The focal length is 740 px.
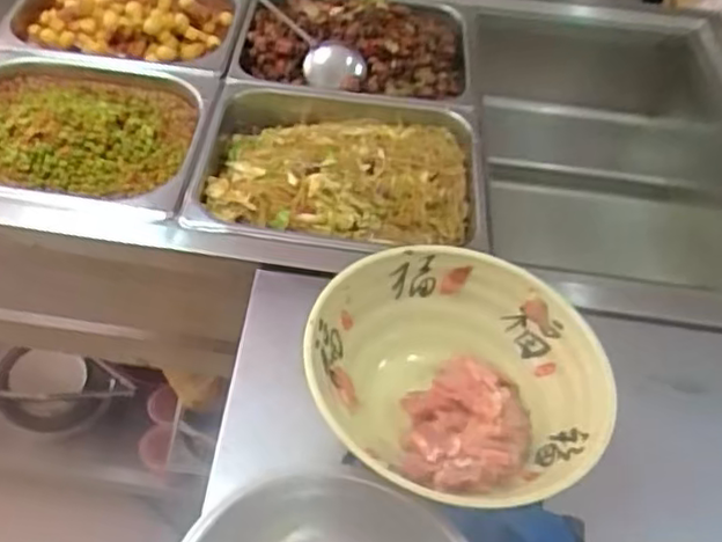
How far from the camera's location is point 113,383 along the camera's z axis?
3.935 ft

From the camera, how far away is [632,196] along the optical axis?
1107 millimetres

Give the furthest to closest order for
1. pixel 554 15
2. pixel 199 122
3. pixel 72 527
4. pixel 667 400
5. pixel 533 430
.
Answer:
pixel 72 527
pixel 554 15
pixel 199 122
pixel 667 400
pixel 533 430

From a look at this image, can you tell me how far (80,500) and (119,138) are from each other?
2.405 feet

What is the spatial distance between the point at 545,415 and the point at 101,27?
0.758 m

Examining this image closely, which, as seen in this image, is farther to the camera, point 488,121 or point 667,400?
point 488,121

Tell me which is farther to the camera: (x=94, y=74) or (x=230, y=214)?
(x=94, y=74)

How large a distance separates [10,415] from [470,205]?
0.835 meters

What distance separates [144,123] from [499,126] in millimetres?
578

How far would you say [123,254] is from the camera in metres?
0.718

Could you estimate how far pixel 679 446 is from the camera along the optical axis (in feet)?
2.137

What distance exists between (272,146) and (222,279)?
21.5cm

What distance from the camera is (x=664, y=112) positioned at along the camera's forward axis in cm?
115.1

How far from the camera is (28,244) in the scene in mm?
723

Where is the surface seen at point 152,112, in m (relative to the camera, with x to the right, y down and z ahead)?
(-0.259, -0.196, 0.890)

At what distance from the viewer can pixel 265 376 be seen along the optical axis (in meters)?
0.633

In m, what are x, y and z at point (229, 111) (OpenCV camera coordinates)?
(-0.168, -0.203, 0.927)

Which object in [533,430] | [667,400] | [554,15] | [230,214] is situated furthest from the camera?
[554,15]

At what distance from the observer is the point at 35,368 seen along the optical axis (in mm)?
1166

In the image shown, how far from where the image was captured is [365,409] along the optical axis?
0.589m

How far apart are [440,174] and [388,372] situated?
0.336m

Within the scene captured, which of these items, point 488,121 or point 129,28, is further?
point 488,121

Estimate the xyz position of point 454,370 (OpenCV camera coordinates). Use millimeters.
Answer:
(74, 80, 619)
